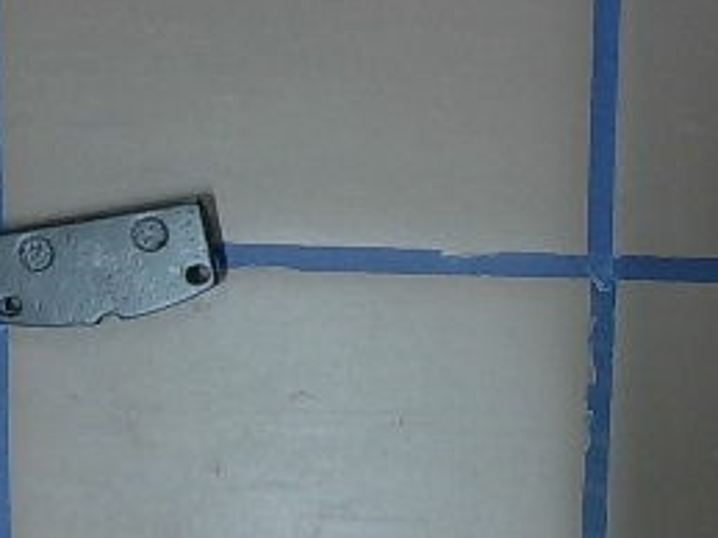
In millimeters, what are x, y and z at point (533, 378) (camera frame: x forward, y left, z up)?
(507, -69, -44)

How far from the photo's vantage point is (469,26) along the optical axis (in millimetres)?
498

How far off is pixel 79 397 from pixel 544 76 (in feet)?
0.738

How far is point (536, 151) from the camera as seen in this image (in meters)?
0.499

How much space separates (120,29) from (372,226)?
12.2cm

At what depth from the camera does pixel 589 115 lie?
495 mm

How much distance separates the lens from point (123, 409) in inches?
20.86

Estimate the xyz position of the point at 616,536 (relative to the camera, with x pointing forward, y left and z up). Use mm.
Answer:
(508, -104, -108)

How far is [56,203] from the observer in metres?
0.526

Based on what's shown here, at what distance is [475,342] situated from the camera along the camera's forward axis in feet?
1.668

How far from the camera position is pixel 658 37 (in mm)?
488

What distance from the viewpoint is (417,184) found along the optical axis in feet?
1.660

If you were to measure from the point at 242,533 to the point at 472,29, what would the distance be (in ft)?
0.727

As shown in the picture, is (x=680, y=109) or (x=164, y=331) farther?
(x=164, y=331)

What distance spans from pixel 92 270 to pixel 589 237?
0.193 m

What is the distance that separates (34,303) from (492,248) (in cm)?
17.9

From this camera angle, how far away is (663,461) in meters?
0.503

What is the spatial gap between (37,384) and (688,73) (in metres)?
0.285

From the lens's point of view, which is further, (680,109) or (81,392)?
(81,392)

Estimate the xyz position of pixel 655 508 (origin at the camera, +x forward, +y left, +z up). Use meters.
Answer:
(0.504, -0.119, -0.097)
